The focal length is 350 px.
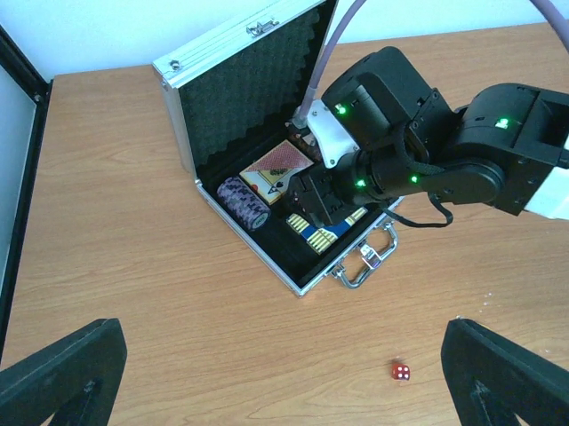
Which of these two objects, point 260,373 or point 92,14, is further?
point 92,14

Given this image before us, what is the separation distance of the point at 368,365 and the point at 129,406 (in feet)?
0.903

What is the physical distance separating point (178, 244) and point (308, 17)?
0.319m

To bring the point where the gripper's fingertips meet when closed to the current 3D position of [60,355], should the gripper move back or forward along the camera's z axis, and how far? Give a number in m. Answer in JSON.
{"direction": "back", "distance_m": 0.025}

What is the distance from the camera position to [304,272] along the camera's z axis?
0.434m

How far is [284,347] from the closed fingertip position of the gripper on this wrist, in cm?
34.2

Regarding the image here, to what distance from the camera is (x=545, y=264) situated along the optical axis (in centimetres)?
46.3

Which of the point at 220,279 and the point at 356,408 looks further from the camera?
the point at 220,279

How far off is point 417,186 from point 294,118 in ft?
0.503

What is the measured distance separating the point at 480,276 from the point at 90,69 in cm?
72.0

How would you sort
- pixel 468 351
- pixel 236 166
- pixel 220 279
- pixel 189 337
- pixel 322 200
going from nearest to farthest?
pixel 468 351 < pixel 322 200 < pixel 189 337 < pixel 220 279 < pixel 236 166

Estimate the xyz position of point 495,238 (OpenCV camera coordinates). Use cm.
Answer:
(29.8, 3.3, 47.9)

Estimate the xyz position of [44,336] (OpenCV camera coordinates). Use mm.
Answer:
(-286, 148, 415)

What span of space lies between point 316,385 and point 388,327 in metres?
0.113

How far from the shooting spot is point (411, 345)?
41.6 centimetres

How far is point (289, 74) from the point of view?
0.436 metres

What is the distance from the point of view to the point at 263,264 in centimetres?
46.0

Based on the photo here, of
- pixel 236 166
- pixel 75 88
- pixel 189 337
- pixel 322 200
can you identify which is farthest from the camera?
pixel 75 88

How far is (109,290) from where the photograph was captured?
44.1cm

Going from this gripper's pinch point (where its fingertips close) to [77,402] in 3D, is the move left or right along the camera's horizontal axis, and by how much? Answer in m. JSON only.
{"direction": "left", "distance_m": 0.048}

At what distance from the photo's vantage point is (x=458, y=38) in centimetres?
66.3

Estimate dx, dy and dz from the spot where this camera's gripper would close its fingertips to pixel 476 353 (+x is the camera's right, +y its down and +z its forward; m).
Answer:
(0.044, -0.003, -0.017)

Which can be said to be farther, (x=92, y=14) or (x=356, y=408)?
(x=92, y=14)

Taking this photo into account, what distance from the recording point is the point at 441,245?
0.474 metres

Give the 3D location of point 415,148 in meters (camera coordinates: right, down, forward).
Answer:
(0.102, -0.050, 0.263)

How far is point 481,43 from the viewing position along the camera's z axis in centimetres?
65.7

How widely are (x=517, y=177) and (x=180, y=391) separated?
1.271 feet
